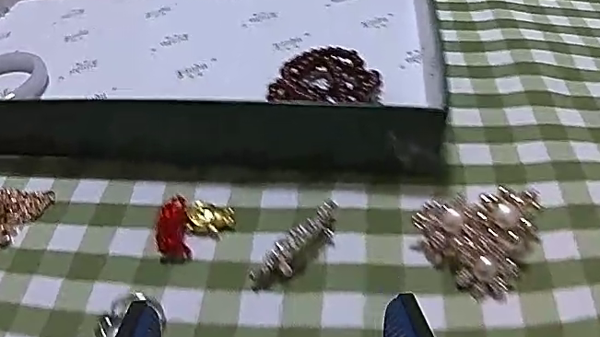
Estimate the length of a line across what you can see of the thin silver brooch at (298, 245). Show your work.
Physical size ≈ 4.5 cm
Opposite edges: (257, 290), (336, 206)
Size in the image = √((336 − 257)² + (290 − 206)²) = 115 px
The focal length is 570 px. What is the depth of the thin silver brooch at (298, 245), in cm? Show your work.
Depth = focal length × physical size / size in the image = 570 × 4.5 / 115 = 22.3 cm
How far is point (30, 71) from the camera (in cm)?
33.0
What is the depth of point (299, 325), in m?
0.19
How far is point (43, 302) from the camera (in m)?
0.20
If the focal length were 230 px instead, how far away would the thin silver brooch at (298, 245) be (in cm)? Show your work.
Depth = focal length × physical size / size in the image = 230 × 4.5 / 115 = 9.0 cm
